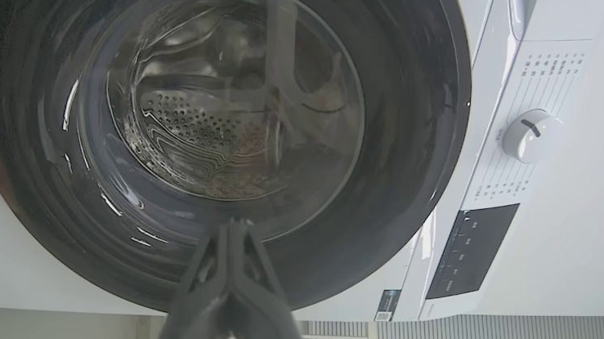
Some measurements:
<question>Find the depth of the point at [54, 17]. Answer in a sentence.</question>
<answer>The distance from the camera to the point at [54, 17] is 34.1 centimeters.</answer>
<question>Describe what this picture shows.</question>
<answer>A dark gripper is in front of a white front-loading washing machine with a round dark-rimmed door, seen turned on its side, with a control panel and knob on the right.</answer>
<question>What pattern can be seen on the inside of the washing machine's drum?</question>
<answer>Small round holes</answer>
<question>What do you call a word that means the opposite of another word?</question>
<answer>An antonym</answer>
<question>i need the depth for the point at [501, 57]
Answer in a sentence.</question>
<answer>From where the picture was taken, the point at [501, 57] is about 43.1 centimeters away.</answer>
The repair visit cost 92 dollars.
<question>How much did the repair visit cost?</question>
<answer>The repair visit cost 92 dollars.</answer>
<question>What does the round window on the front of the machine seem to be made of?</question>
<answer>It seems to be made of clear glass or plastic.</answer>
